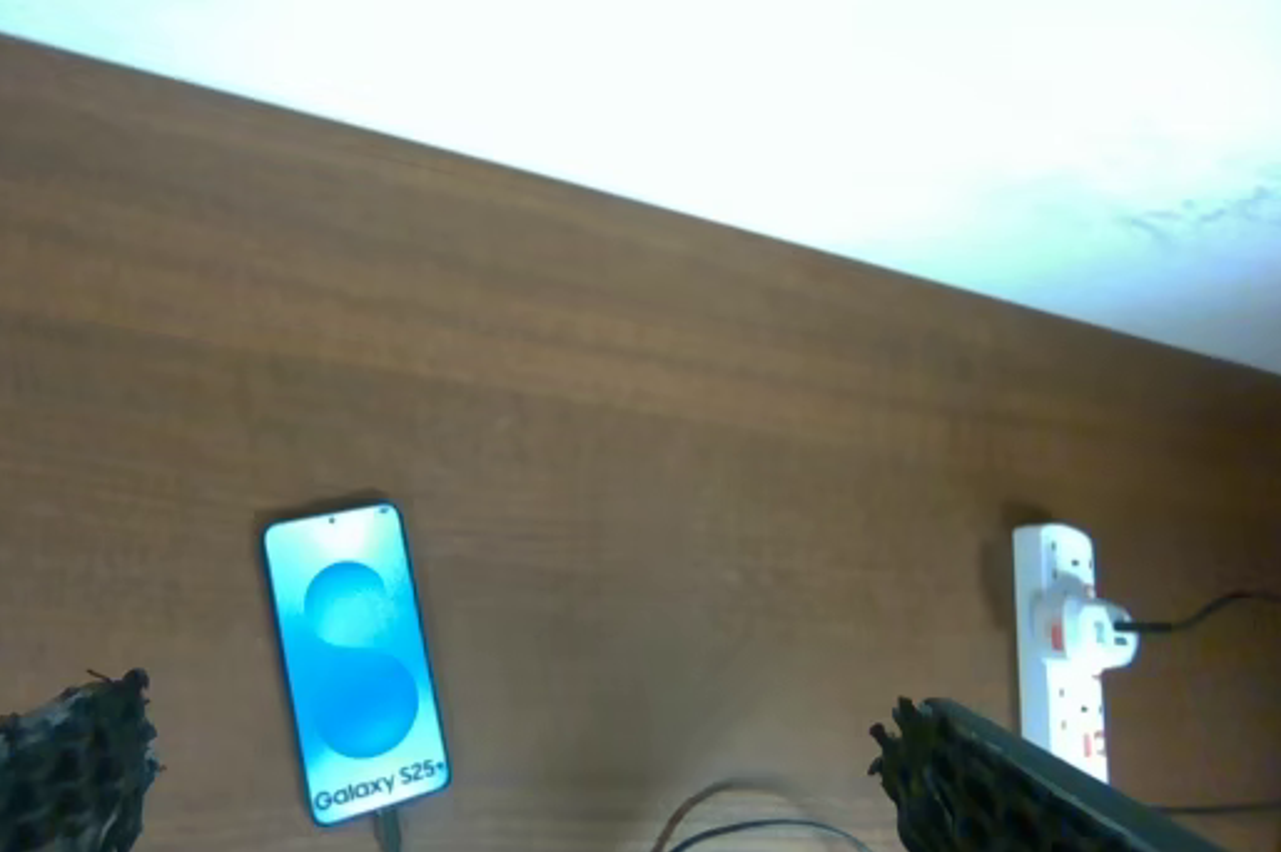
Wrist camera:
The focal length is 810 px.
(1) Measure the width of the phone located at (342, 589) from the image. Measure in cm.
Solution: Around 7.2 cm.
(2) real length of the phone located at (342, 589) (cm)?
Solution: Around 15.5 cm.
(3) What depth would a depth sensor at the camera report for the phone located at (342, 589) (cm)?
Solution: Around 43.2 cm.
